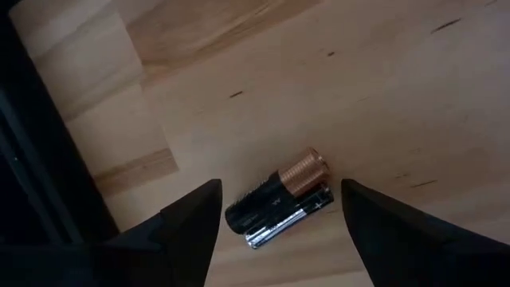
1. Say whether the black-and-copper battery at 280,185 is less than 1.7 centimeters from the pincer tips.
Yes
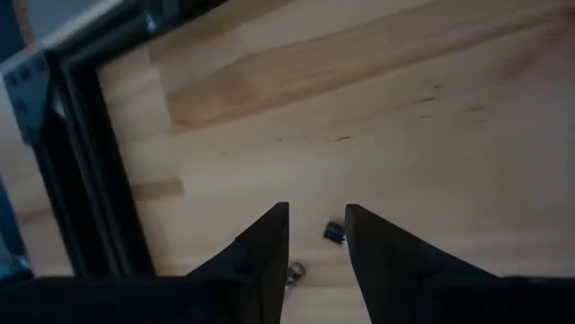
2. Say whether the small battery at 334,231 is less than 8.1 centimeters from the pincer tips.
Yes
